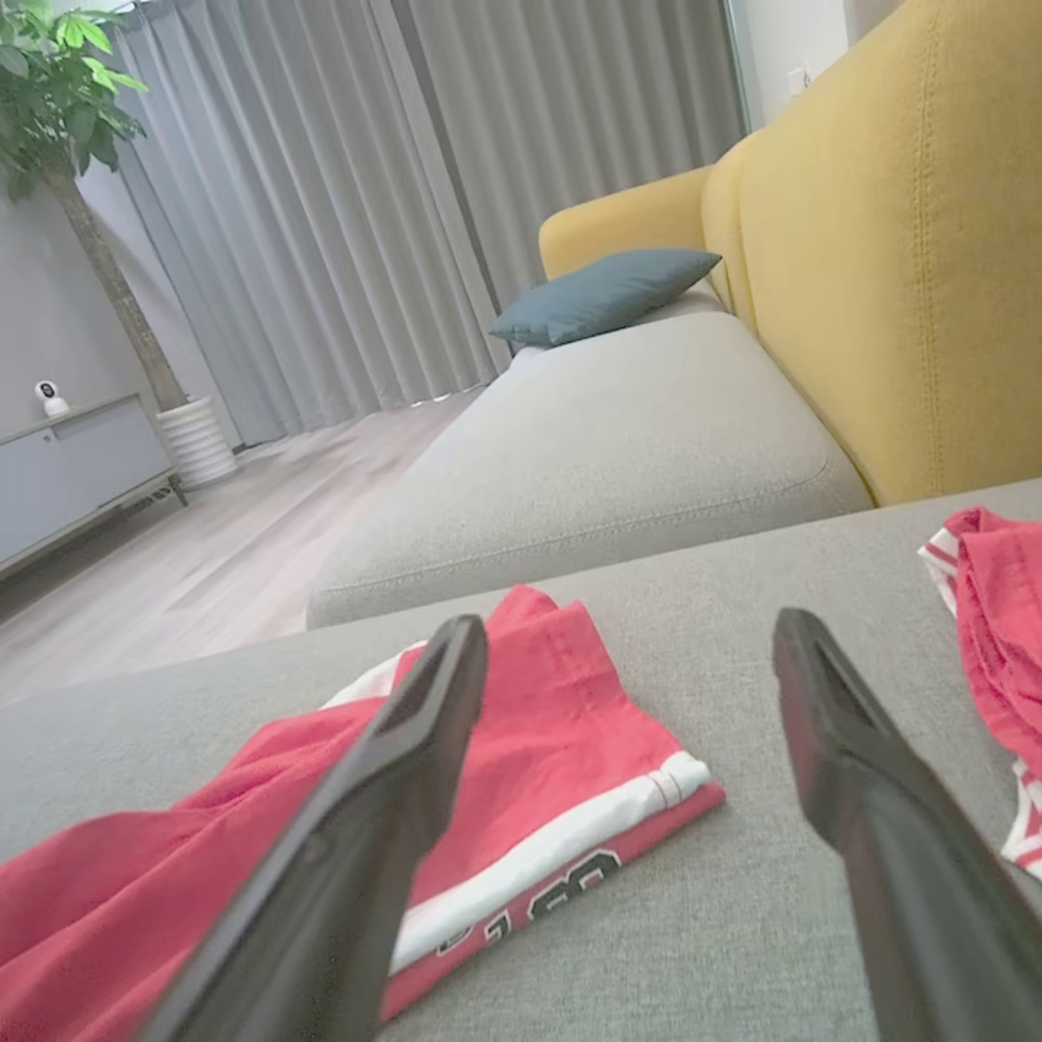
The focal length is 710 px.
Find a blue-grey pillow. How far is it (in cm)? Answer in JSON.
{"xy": [591, 301], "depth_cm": 164.6}
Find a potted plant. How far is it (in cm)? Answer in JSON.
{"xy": [18, 99], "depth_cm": 255.4}
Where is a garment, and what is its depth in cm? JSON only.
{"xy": [44, 957], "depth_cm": 19.4}
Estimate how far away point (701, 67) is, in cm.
317.7
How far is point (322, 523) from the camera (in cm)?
220.1
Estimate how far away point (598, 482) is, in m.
0.680
